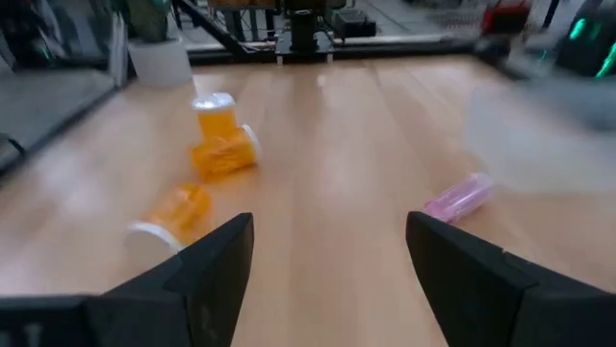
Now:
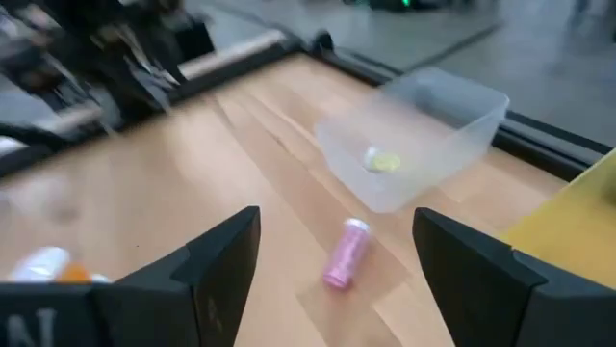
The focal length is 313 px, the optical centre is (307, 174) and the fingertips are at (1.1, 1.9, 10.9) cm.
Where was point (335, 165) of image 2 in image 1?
[468, 140]
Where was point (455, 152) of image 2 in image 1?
out of view
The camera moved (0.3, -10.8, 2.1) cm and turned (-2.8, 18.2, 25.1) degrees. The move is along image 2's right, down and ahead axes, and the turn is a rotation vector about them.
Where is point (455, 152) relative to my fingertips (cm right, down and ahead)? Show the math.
Same point in image 1: out of view, so can't triangulate
Depth ≈ 33.0 cm
Right of the camera = (x − centre x) × depth / focal length = (455 − 307) × 33.0 / 313 = 15.6 cm
Down from the camera = (y − centre y) × depth / focal length = (152 − 174) × 33.0 / 313 = -2.3 cm
From the fingertips = (right, down, depth) − fingertips = (15.6, -2.3, 33.0) − (1.1, 1.9, 10.9) = (14.5, -4.2, 22.1) cm
Between the fingers? no
